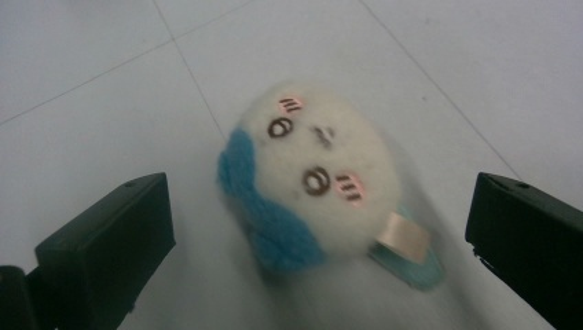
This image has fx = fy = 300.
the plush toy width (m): 0.047
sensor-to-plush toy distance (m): 0.086
